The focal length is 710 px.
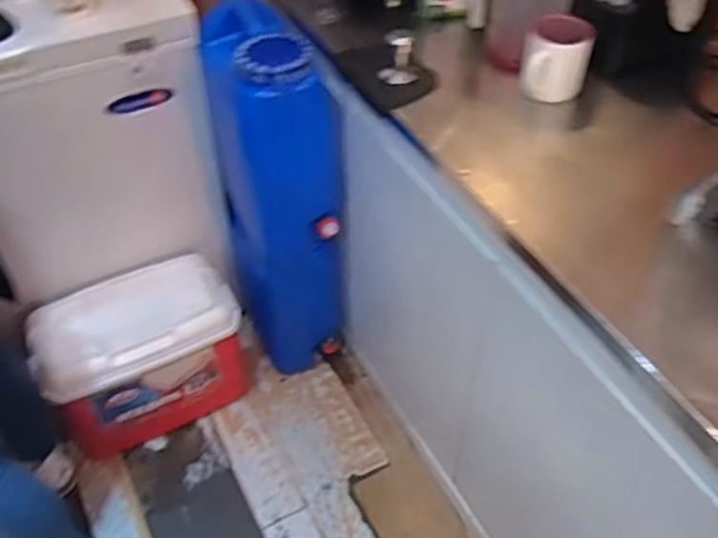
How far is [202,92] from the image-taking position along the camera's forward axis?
1.329 m

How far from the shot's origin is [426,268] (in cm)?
147.8

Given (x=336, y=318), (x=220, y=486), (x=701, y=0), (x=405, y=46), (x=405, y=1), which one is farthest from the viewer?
(x=336, y=318)

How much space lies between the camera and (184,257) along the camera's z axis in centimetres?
152.2

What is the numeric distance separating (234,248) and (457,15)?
0.668 metres

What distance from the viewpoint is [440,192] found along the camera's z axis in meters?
1.016

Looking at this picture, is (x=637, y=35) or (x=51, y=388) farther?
(x=51, y=388)

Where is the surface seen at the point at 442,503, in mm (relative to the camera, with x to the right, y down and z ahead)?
(172, 483, 1461)

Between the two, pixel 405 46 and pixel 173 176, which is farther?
pixel 173 176

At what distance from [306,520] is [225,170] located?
73.2 cm

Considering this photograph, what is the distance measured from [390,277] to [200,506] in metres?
0.623

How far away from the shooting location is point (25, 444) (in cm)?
141.2

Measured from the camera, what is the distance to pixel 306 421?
1.615 metres

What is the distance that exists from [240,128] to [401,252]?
1.480ft

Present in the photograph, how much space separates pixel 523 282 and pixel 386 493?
743 mm

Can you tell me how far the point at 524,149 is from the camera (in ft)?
3.762

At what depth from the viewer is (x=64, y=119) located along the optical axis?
119.0cm

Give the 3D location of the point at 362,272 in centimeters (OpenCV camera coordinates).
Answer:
(0.7, 0.7, 154.3)

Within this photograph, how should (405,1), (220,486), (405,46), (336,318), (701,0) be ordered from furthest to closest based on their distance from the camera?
1. (336,318)
2. (220,486)
3. (405,1)
4. (405,46)
5. (701,0)

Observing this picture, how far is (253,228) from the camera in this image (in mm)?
1444

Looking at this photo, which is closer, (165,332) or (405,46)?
(405,46)

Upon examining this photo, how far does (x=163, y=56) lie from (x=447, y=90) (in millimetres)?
534

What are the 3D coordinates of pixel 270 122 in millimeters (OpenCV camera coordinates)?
(-149, -247, 1194)
